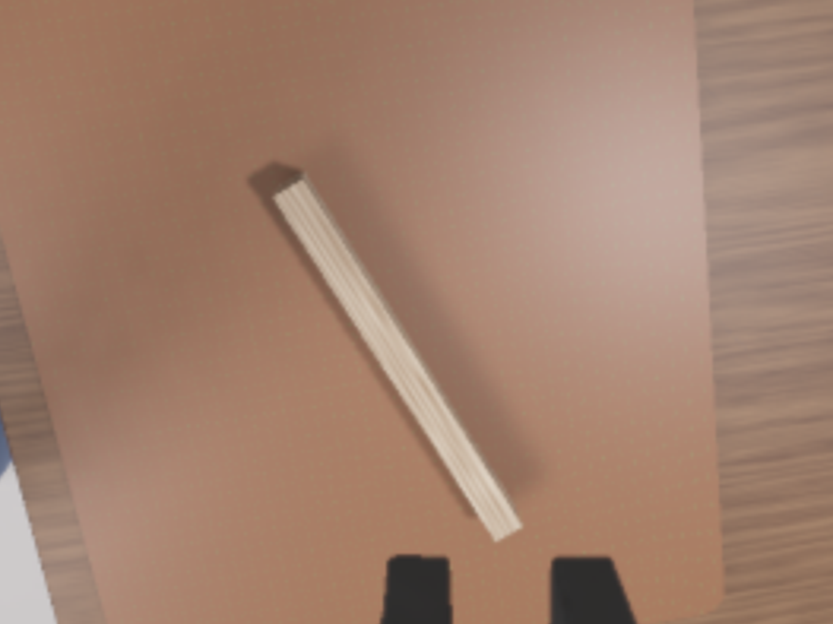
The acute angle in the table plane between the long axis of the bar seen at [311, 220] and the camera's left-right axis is 60°.
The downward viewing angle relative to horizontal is 71°.
